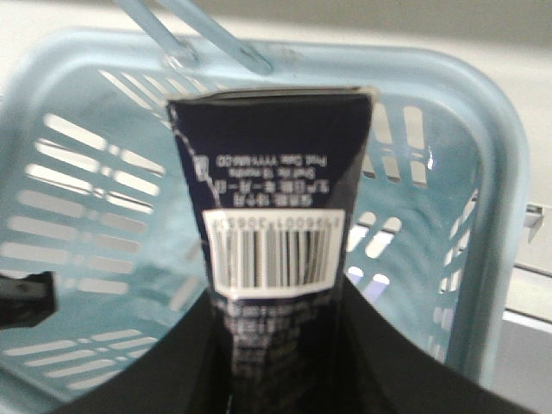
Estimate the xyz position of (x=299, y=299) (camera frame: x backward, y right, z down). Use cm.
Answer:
(-8.3, 0.4, 2.0)

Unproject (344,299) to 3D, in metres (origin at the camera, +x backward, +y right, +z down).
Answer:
(-0.096, 0.015, 0.024)

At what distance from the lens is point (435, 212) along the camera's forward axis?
29.1 cm

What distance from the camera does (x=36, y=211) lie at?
280 mm

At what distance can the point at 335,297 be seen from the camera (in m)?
0.086

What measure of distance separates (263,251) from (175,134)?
2.7 centimetres

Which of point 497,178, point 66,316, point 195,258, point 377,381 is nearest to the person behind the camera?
point 377,381

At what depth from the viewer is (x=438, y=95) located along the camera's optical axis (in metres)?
0.161

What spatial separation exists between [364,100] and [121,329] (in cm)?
29.7

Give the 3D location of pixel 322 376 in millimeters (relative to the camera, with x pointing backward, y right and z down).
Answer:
(-88, 9, 37)

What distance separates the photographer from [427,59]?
0.158m

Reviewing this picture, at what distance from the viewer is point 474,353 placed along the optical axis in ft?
0.450

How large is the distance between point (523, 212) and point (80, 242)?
0.288 meters

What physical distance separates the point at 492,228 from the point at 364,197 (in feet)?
0.574

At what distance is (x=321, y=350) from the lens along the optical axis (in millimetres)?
87

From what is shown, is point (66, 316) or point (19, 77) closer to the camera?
point (19, 77)

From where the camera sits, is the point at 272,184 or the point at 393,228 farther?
the point at 393,228

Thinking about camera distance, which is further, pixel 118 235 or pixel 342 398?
pixel 118 235

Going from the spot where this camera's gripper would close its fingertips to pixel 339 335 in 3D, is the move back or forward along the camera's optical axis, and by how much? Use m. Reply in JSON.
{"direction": "back", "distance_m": 0.031}

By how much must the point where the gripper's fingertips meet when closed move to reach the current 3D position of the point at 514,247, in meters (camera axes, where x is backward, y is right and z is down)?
(-0.027, 0.081, -0.012)

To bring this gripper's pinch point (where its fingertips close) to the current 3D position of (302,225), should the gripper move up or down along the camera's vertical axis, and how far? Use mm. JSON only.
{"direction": "up", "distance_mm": 24}

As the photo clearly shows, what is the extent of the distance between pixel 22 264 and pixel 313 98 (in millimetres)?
276

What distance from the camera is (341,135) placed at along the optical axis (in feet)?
0.256

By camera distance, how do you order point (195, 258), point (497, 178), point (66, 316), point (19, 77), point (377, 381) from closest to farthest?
point (377, 381), point (497, 178), point (19, 77), point (66, 316), point (195, 258)

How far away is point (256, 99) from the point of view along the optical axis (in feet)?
0.254

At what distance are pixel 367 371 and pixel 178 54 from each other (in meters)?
0.168

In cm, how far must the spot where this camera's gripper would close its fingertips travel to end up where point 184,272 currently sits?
23.5
